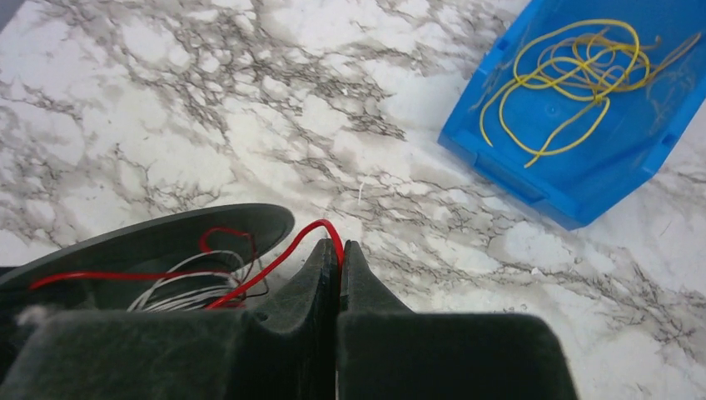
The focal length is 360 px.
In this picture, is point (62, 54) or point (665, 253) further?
point (62, 54)

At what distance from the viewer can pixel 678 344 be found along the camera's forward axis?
33.3 cm

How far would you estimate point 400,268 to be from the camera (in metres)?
0.369

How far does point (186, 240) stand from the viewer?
201mm

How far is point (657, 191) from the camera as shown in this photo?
36.5cm

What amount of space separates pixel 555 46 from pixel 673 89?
0.127 meters

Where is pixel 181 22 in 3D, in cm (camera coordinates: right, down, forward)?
(-22.2, -22.9, 45.7)

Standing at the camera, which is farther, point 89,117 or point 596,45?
point 89,117

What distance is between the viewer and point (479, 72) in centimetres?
29.0

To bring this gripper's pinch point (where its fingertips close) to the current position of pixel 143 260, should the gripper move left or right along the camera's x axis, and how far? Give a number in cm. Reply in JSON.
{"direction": "left", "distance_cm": 10.7}

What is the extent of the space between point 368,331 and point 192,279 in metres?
0.211

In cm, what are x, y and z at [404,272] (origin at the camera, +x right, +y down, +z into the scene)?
(5.0, 7.2, 36.8)

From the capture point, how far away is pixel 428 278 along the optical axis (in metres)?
0.365

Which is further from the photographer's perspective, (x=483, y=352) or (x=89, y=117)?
(x=89, y=117)

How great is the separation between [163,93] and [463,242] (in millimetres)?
391

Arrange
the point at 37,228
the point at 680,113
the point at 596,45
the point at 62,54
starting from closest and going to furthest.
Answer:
the point at 680,113 < the point at 596,45 < the point at 37,228 < the point at 62,54

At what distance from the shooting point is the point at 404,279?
36.6 centimetres

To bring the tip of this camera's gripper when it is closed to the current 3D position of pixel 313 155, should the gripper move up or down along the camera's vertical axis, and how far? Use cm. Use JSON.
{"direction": "up", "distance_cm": 7.1}

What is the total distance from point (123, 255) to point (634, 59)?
47.1 centimetres

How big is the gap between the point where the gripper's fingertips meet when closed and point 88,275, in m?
0.131

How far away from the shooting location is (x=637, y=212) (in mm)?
362

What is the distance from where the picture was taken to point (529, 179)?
12.68 inches

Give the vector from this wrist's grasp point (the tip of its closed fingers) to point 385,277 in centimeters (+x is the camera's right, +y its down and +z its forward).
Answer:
(3.6, 5.7, 21.9)

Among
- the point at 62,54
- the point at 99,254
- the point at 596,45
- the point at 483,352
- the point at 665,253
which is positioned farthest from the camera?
the point at 62,54

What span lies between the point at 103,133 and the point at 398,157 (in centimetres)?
35.4

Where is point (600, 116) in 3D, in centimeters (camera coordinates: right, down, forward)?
(23.9, -8.4, 34.8)

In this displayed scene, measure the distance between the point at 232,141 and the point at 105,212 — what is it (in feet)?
0.546
